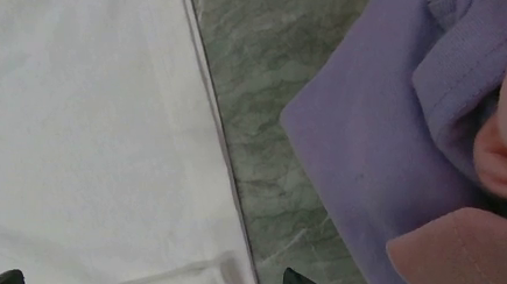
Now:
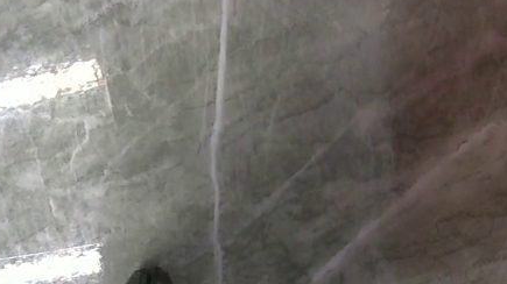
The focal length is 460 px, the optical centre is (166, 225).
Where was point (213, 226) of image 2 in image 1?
out of view
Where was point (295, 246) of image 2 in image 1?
out of view
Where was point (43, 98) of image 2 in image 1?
out of view
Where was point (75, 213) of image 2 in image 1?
out of view
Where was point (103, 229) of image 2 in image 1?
out of view
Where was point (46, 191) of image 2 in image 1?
out of view
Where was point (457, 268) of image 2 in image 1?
out of view
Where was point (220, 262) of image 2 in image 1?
out of view
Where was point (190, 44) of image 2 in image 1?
out of view
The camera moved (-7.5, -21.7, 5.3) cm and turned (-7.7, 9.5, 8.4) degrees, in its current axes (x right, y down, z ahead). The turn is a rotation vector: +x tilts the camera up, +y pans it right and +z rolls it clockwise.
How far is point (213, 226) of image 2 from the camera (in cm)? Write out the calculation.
Match in image 1: out of view, so can't triangulate
Estimated depth: about 14.3 cm
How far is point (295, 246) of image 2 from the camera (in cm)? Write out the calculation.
Match in image 1: out of view, so can't triangulate
Estimated depth: about 14.4 cm
